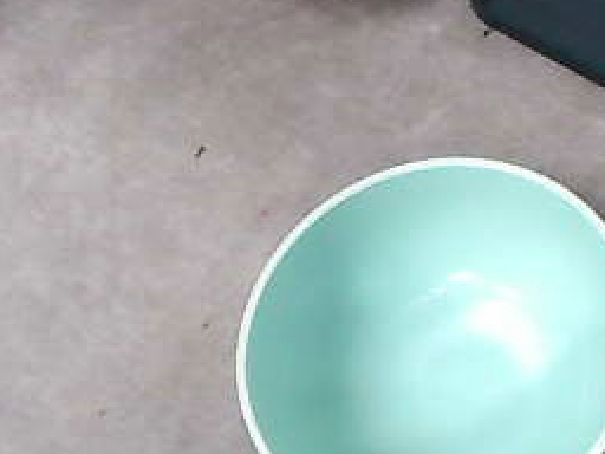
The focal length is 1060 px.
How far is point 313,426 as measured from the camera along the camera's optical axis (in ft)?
1.12

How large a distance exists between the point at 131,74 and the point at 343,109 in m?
0.10

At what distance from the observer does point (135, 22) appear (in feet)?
1.58

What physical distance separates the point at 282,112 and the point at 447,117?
6.8 cm

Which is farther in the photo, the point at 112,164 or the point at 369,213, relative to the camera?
the point at 112,164

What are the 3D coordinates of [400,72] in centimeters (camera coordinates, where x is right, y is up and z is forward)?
(3.9, 6.0, 42.5)

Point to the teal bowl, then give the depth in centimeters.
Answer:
(440,351), 35.9 centimeters

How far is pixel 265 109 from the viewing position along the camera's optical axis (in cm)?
43.8

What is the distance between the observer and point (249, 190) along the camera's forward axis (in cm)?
42.2

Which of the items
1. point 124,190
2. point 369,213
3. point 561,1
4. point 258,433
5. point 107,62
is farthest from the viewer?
point 107,62

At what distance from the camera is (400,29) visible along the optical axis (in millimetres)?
434

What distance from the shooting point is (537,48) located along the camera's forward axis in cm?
40.5

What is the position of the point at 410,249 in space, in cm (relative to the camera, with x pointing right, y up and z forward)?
(3.7, -0.8, 36.2)

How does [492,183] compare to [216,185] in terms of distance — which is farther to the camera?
[216,185]

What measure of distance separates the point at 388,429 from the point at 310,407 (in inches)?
1.09

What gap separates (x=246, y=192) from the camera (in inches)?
16.62

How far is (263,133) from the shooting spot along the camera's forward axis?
1.419ft

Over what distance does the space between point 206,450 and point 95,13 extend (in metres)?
0.22
